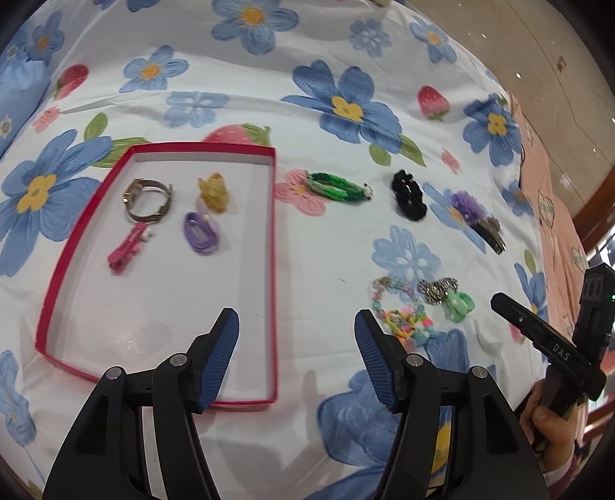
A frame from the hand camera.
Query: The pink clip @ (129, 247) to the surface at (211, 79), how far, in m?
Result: 0.367 m.
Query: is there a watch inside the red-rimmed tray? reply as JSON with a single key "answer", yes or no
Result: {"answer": "yes"}
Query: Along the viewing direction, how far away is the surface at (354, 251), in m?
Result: 0.257 m.
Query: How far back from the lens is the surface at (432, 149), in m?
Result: 0.497 m.
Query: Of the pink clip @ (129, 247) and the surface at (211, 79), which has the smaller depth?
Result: The pink clip @ (129, 247).
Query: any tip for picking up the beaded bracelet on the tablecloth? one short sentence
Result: Grip it gently so the strand of beads doesn't snap.
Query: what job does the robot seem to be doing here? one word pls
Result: Sorting
